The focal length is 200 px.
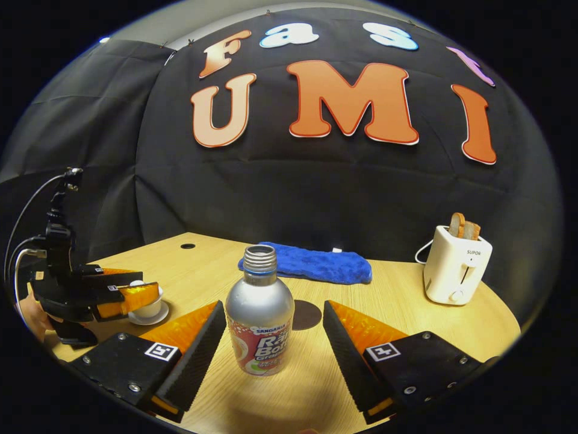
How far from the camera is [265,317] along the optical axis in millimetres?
127

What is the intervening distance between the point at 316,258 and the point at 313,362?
1.069 ft

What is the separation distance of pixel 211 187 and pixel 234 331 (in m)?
0.598

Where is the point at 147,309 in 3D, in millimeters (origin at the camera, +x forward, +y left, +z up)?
(208, 220, -165)

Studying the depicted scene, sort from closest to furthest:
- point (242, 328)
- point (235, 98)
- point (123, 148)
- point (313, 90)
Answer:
point (242, 328) < point (313, 90) < point (235, 98) < point (123, 148)

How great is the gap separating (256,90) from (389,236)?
2.118 ft

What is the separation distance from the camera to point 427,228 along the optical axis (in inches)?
17.24

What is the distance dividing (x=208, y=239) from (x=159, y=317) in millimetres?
466

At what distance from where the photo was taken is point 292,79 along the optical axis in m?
0.436

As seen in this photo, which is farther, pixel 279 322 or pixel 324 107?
pixel 324 107

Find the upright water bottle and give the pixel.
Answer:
(259, 313)

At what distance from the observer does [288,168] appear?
0.526 metres

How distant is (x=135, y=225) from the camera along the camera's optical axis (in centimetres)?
73.3

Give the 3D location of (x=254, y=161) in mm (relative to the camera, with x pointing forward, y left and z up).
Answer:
(554, 100, 191)

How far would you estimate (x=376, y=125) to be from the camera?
0.400 m

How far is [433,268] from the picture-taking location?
0.330 m

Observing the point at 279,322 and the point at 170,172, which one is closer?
the point at 279,322

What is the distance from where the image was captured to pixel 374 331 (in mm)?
92
